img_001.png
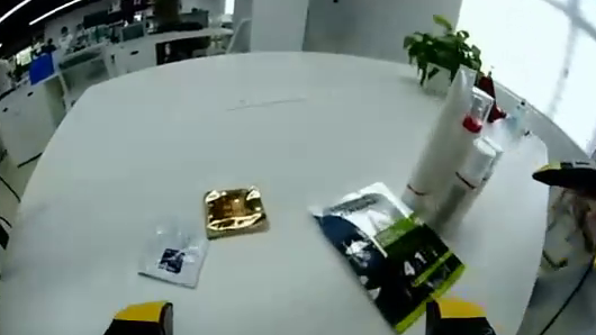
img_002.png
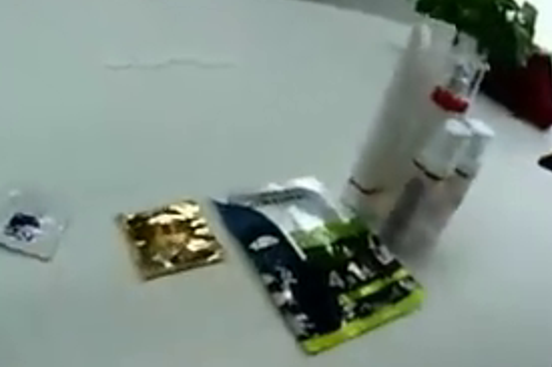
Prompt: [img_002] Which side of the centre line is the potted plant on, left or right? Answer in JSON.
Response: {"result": "right"}

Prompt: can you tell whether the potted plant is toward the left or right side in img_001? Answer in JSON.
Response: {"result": "right"}

